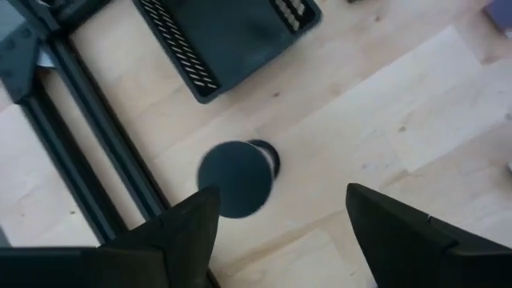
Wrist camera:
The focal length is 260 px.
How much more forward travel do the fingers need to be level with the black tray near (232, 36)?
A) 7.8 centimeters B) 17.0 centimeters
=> B) 17.0 centimeters
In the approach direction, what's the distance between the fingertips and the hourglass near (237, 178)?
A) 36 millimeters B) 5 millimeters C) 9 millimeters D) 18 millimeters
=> A) 36 millimeters
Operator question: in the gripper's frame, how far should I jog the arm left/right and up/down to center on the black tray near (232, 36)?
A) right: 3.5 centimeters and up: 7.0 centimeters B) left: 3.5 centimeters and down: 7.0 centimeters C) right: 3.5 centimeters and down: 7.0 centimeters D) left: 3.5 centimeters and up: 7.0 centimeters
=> D) left: 3.5 centimeters and up: 7.0 centimeters
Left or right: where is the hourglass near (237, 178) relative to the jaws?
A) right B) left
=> B) left
